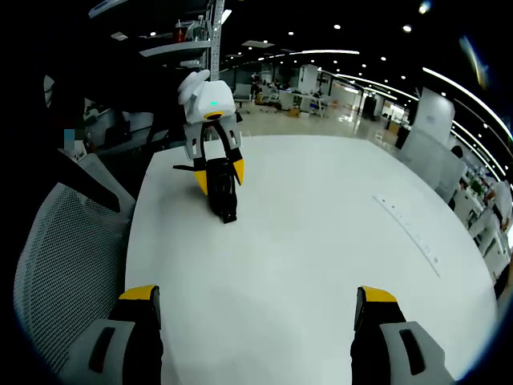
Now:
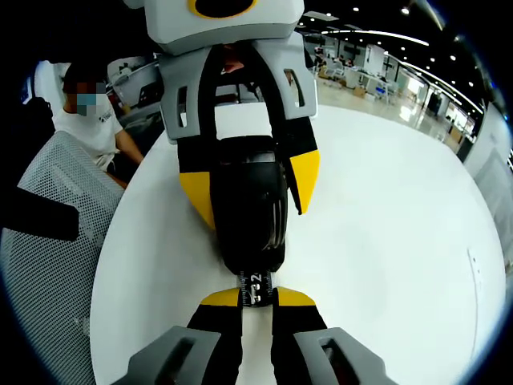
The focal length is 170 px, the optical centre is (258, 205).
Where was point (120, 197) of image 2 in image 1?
[132, 203]
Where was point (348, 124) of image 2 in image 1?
[271, 144]
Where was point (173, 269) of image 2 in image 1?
[187, 221]
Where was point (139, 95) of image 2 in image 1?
[104, 135]
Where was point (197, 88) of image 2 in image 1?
[199, 139]
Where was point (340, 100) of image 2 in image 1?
[276, 123]
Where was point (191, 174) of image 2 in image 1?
[199, 171]
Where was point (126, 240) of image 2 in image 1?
[150, 218]
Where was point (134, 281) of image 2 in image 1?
[162, 234]
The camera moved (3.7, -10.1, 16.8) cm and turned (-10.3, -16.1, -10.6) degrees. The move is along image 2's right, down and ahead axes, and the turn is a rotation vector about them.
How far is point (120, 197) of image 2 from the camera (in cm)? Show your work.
Match in image 1: (132, 203)
Lens distortion: too large to triangulate
Estimated depth ≈ 20.6 cm
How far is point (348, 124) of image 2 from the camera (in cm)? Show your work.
Match in image 1: (271, 144)
Lens distortion: too large to triangulate
Estimated depth ≈ 31.0 cm
